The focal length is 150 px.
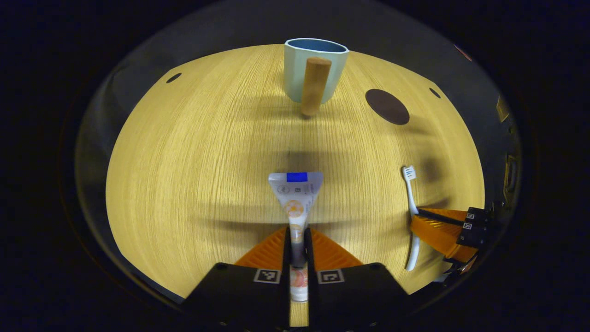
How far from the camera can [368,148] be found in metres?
0.192

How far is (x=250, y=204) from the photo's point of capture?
6.45 inches

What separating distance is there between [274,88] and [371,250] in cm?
32.3

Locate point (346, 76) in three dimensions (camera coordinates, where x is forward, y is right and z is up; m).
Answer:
(0.240, 0.109, 0.221)

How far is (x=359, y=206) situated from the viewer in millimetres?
168

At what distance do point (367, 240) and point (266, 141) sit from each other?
20.1 cm

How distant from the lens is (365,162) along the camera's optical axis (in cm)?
18.6

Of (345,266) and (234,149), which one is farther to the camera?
(234,149)

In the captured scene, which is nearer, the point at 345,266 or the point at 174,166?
the point at 345,266

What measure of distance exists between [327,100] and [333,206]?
7.20 inches

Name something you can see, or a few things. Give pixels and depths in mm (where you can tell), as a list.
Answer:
- pale blue cup (313,69)
- light wooden table (193,152): 182 mm
- white toothpaste tube (295,191)

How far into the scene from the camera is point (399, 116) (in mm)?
217

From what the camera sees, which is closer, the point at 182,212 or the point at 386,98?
the point at 182,212

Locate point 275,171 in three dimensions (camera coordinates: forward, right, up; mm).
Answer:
(177, -24, -3)

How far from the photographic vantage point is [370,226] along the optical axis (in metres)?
0.161

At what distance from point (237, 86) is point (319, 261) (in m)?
0.312

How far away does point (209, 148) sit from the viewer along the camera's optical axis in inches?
7.26

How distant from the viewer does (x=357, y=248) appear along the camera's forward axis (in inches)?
5.99
